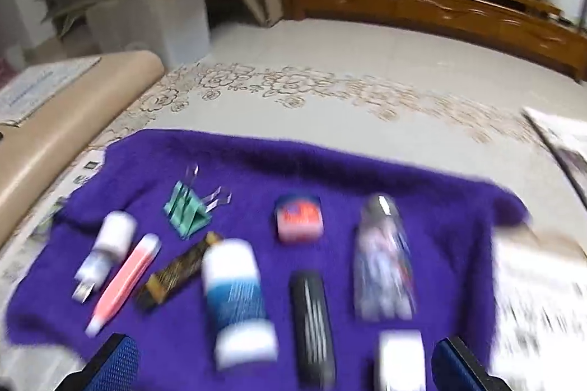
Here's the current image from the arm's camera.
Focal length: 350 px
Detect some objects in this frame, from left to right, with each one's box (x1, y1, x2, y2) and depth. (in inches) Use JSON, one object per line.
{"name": "pink pen", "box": [86, 234, 161, 337], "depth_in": 9.2}
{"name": "green binder clip", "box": [164, 165, 231, 240], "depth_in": 10.6}
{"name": "white glue bottle", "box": [202, 239, 278, 370], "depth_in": 7.7}
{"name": "black marker", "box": [290, 271, 336, 391], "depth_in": 7.6}
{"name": "clear plastic bottle", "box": [353, 194, 416, 320], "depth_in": 8.3}

